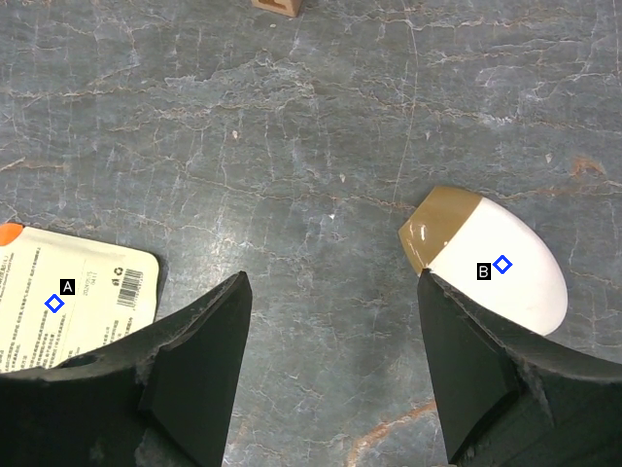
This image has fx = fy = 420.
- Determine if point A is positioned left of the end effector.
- Yes.
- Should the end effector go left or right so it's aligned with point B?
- Right, judging by the image.
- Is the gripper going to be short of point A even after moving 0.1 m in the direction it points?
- No.
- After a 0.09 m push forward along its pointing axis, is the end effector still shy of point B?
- No.
